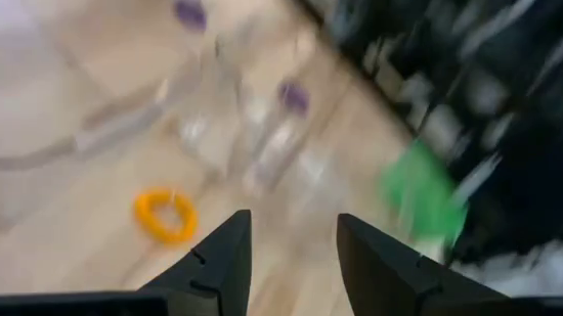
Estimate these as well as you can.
### Depth comparison between the spot at pixel 111,250 and the spot at pixel 342,94: which is farther? Reply in plain English.
Of the spot at pixel 111,250 and the spot at pixel 342,94, the one with the larger depth is the spot at pixel 342,94.

### What's the depth of the spot at pixel 140,32 in this frame? Reply in plain English.
The distance from the camera to the spot at pixel 140,32 is 31.2 centimeters.

### What depth would a depth sensor at the camera report for the spot at pixel 219,109? Reply in plain English.
The spot at pixel 219,109 sits 32.8 centimeters from the camera.

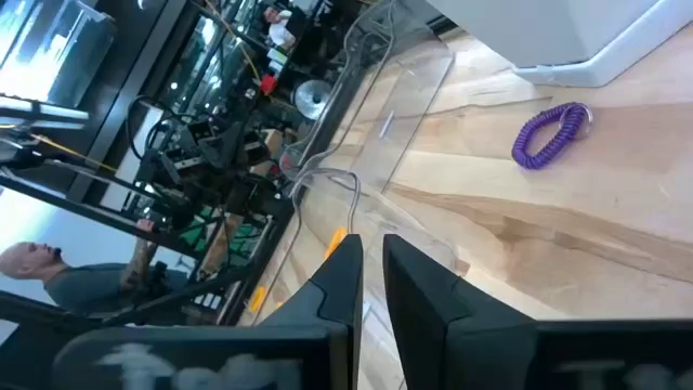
### Depth comparison between the spot at pixel 640,302 and the spot at pixel 236,303: which is farther? Reply in plain English.
Of the spot at pixel 640,302 and the spot at pixel 236,303, the one with the larger depth is the spot at pixel 236,303.

### What's the depth of the spot at pixel 592,35 in this frame? Reply in plain English.
The distance from the camera to the spot at pixel 592,35 is 21.0 centimeters.

### What depth would a depth sensor at the camera report for the spot at pixel 133,101? Reply in plain English.
The spot at pixel 133,101 sits 339.9 centimeters from the camera.

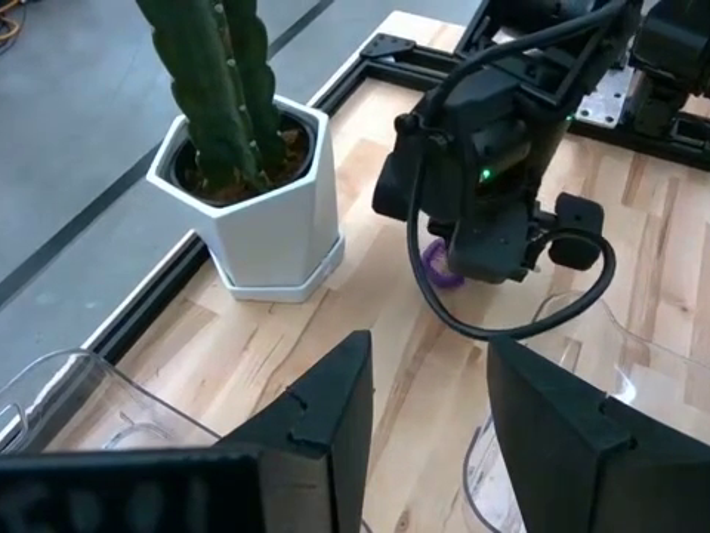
### Depth comparison between the spot at pixel 425,323 and the spot at pixel 36,52: which is farther? Reply in plain English.
Of the spot at pixel 425,323 and the spot at pixel 36,52, the one with the larger depth is the spot at pixel 36,52.

### What's the depth of the spot at pixel 514,210 in this frame? Reply in plain English.
The distance from the camera to the spot at pixel 514,210 is 33.5 centimeters.

### What depth would a depth sensor at the camera report for the spot at pixel 542,156? Reply in plain English.
The spot at pixel 542,156 sits 30.3 centimeters from the camera.

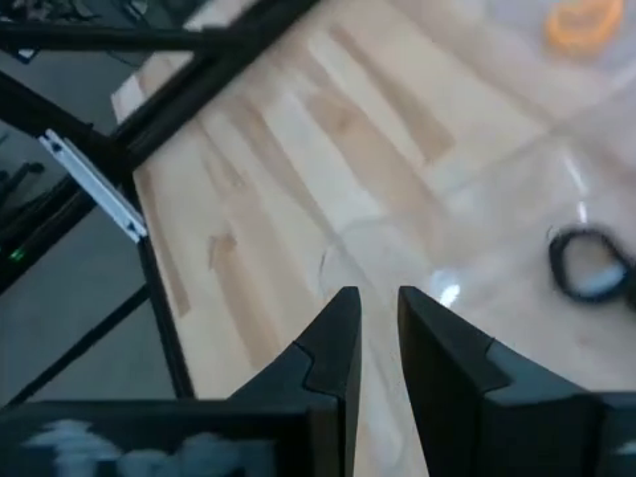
### Depth comparison between the spot at pixel 384,252 and the spot at pixel 149,102: which is farther? Reply in plain English.
Of the spot at pixel 384,252 and the spot at pixel 149,102, the one with the larger depth is the spot at pixel 149,102.

### What's the depth of the spot at pixel 49,206 in this frame? Reply in plain English.
The distance from the camera to the spot at pixel 49,206 is 60.7 centimeters.

### What depth would a depth sensor at the camera report for the spot at pixel 301,94? Reply in plain English.
The spot at pixel 301,94 sits 46.9 centimeters from the camera.

